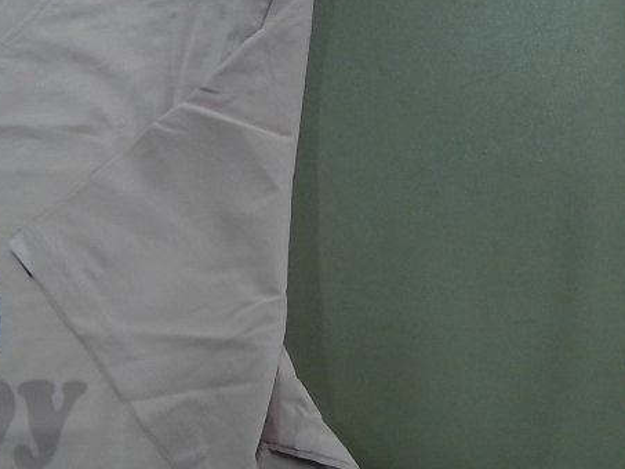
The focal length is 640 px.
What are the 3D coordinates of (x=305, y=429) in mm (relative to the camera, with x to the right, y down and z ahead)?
(-3, 91, 299)

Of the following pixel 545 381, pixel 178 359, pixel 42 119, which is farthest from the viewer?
pixel 42 119

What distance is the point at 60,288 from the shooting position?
335 millimetres

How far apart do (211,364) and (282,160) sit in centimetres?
10.6

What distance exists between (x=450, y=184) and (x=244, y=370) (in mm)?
133

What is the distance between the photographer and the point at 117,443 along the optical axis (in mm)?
321

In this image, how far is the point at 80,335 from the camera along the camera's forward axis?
33.0 centimetres

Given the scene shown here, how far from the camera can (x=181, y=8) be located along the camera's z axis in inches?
13.40

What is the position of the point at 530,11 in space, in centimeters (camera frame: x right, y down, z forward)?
(10.9, -11.1, 31.0)

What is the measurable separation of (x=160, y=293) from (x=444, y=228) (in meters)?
0.145

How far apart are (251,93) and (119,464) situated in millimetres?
195

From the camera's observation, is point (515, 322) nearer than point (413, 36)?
Yes

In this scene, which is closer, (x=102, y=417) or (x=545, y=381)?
(x=545, y=381)

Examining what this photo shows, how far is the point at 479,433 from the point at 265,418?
3.91 inches

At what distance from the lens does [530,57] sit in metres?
0.308

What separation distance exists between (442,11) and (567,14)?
62mm

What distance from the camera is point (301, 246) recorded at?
319 mm

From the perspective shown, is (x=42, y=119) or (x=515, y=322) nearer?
(x=515, y=322)

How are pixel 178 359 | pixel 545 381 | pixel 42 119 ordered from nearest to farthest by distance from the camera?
pixel 545 381, pixel 178 359, pixel 42 119

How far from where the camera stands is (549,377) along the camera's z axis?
292mm

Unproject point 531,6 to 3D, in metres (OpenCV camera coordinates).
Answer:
(0.109, -0.114, 0.310)

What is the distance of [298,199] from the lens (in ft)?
1.053

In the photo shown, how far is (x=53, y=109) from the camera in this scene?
0.347 m
